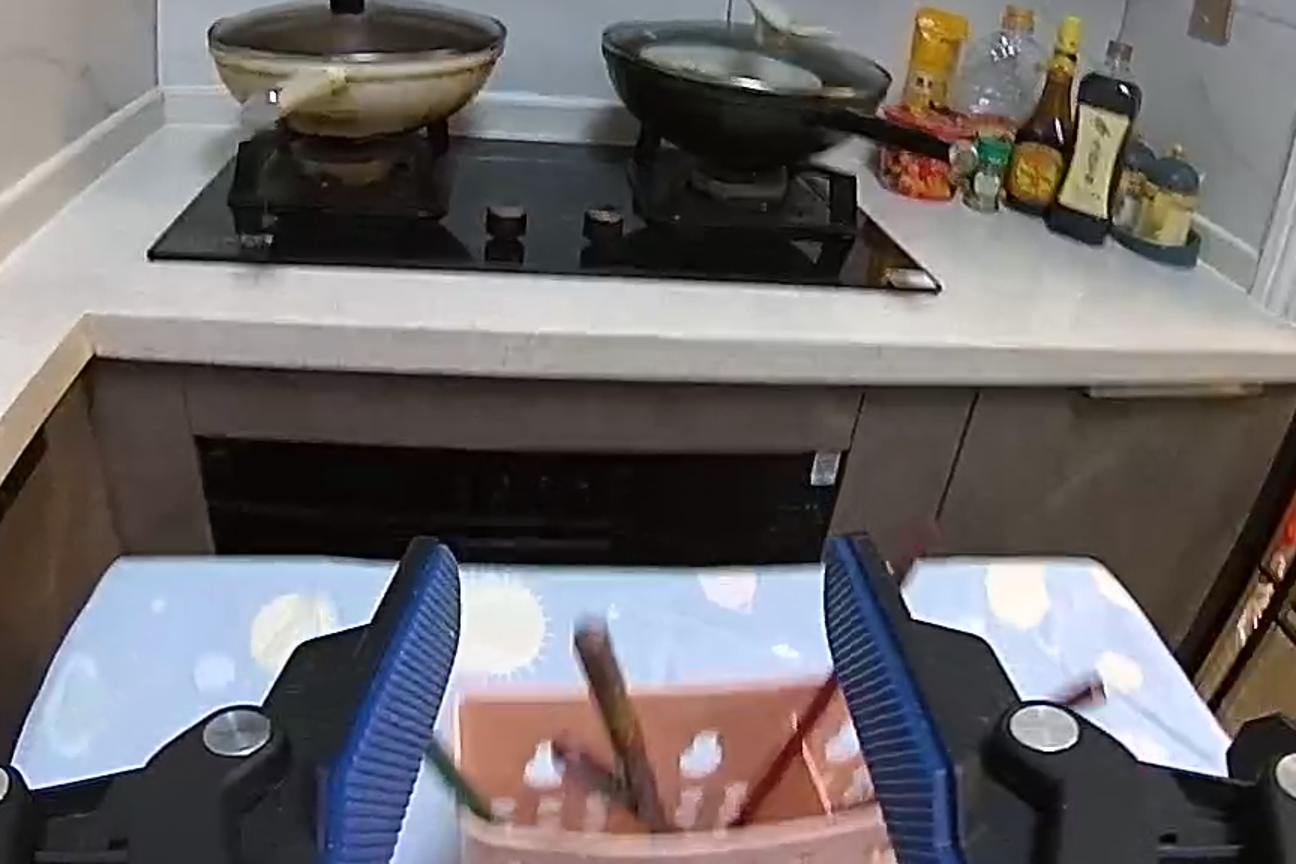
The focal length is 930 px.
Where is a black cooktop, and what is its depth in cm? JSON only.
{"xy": [422, 200], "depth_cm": 92.2}
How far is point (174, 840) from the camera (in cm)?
6.1
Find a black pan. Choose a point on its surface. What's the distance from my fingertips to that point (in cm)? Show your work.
Where the fingertips would meet: pixel (635, 551), depth: about 13.1 cm
Black pan: pixel (747, 98), depth: about 87.5 cm
Ahead = object depth - fingertip depth = 87.5 - 13.1 = 74.4 cm
Right of the fingertips: about 10.7 cm
Down from the fingertips: about -24.0 cm
Distance = sqrt(ahead^2 + right^2 + down^2) = sqrt(74.4^2 + 10.7^2 + (-24.0)^2) = 78.9 cm
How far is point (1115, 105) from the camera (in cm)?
103.5
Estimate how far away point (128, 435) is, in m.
0.715
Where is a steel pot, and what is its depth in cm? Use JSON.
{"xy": [354, 65], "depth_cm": 80.2}
